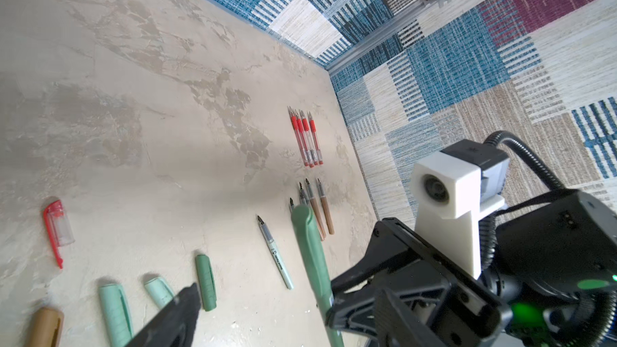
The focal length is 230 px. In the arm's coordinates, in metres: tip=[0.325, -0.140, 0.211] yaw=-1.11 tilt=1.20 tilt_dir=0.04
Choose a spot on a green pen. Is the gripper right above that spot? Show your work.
Green pen: pixel (261, 224)
Spot straight below the gripper: (127, 314)
Offset right in the image ≈ 0.154 m
Offset up in the image ≈ 0.118 m
Image right, in the arm's axes = (cos(yaw), sin(yaw)) = (cos(-1.11), sin(-1.11)) = (0.445, -0.896)
Image up, in the arm's axes = (-sin(yaw), cos(yaw)) = (0.896, 0.445)
Move = offset right · image right + offset up · image up = 0.154 · (0.445, -0.896) + 0.118 · (0.896, 0.445) = (0.174, -0.085) m
New position = tip + move = (0.325, -0.140) + (0.174, -0.085) = (0.499, -0.225) m
Distance to move = √(0.174² + (-0.085)²) = 0.194 m
Lined up (within 0.02 m)? 0.194 ≥ 0.02, so no
